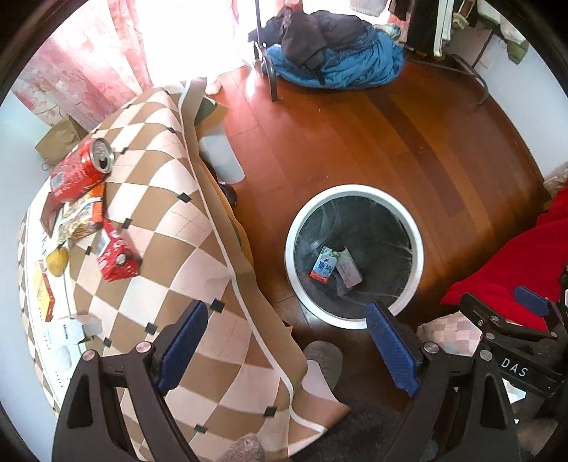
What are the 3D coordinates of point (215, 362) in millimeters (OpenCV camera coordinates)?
(-62, 108, 166)

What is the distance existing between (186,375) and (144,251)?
13.1cm

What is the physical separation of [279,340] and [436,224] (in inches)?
26.93

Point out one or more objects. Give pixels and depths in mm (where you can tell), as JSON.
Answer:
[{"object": "red can", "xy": [82, 170]}, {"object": "crushed red carton", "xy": [116, 257], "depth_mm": 158}, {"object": "table", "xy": [170, 227], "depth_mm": 194}, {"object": "checkered tablecloth", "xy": [185, 256], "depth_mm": 190}]

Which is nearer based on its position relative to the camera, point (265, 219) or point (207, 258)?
point (207, 258)

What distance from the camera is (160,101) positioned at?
24.8 cm

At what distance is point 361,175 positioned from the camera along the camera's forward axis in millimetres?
671

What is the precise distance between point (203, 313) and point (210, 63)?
989mm

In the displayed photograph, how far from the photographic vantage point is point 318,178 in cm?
67.5

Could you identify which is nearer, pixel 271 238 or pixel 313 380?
pixel 313 380

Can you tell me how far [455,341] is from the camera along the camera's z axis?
267 millimetres

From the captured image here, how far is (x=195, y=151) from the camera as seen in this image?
0.30m

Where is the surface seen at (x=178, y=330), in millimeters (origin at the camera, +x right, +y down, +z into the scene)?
(-46, 39, 80)

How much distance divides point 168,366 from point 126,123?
1.170 ft

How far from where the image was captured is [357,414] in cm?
19.6

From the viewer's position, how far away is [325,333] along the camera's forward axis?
1.888 feet

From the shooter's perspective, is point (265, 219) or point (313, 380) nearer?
point (313, 380)

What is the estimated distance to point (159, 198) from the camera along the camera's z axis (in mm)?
202
